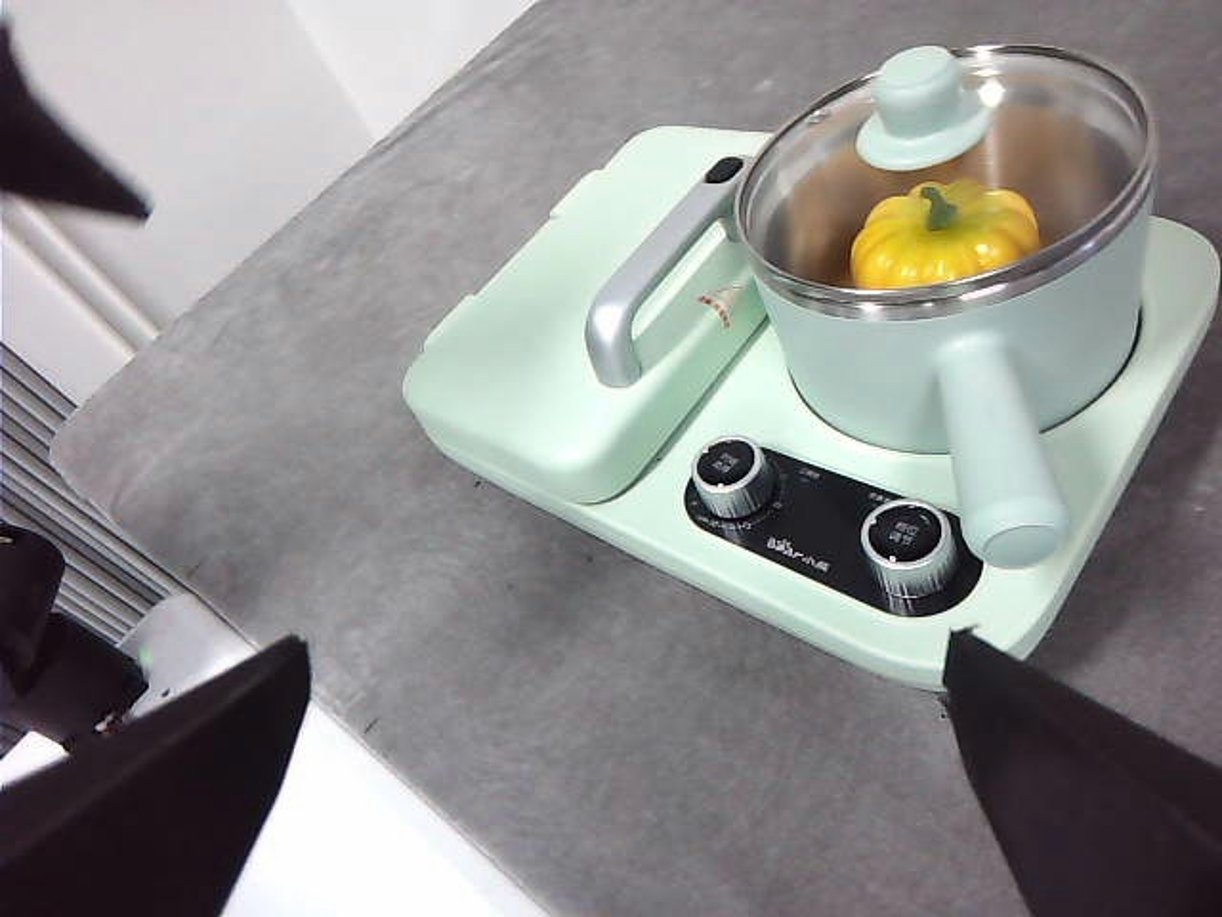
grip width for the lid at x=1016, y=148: 99 mm
